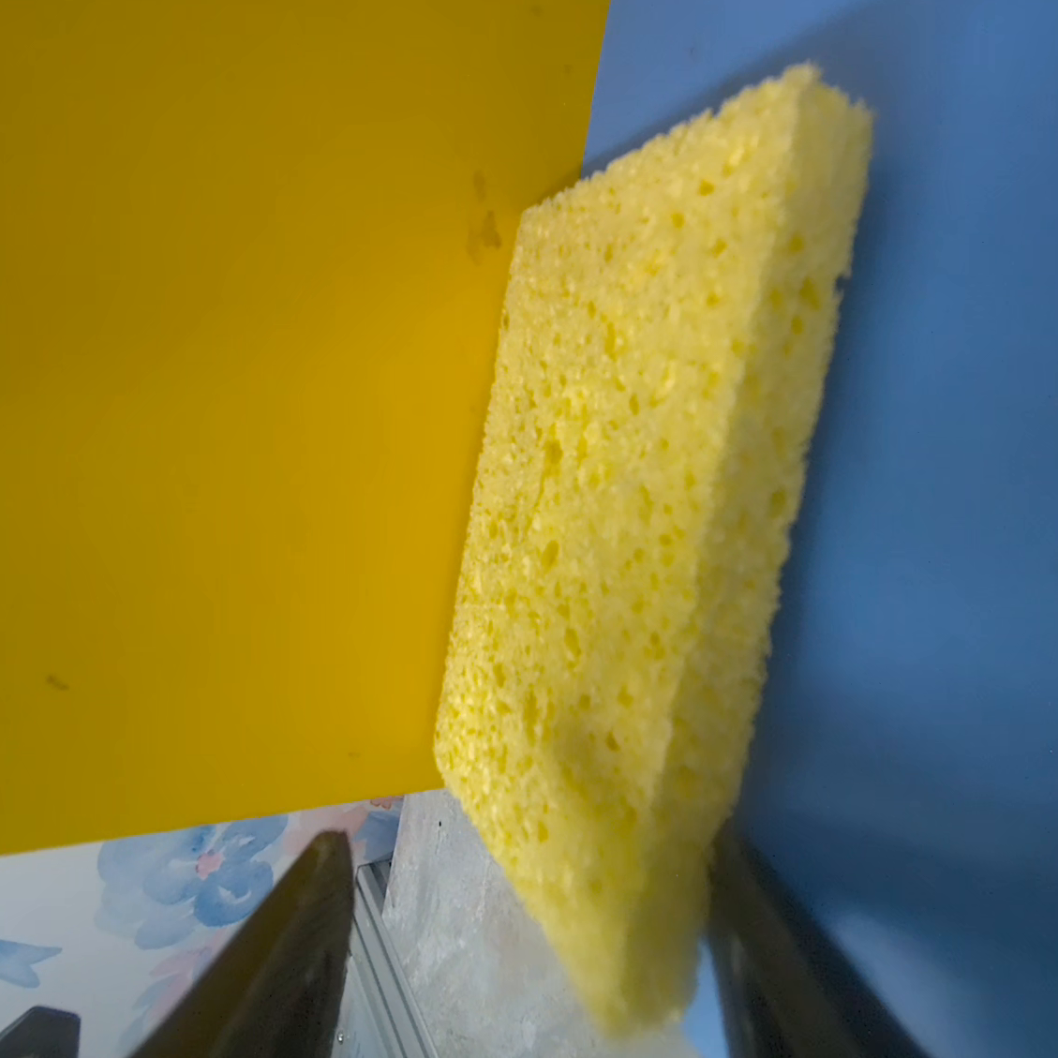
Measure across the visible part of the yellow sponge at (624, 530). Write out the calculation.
Actual span ≈ 12.3 cm
Edge pixels: (542, 925), (712, 115)
Span in pixels = sqrt((712 - 542)^2 + (925 - 115)^2) = 828 px
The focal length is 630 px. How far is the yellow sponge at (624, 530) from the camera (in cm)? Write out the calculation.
Distance from the camera = focal length * actual span / span in pixels = 630 * 12.3 / 828 = 9.4 cm
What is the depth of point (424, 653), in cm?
14.8
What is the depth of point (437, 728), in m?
0.150
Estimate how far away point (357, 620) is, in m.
0.138
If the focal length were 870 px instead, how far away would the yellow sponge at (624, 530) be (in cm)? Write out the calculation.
Distance from the camera = focal length * actual span / span in pixels = 870 * 12.3 / 828 = 12.9 cm
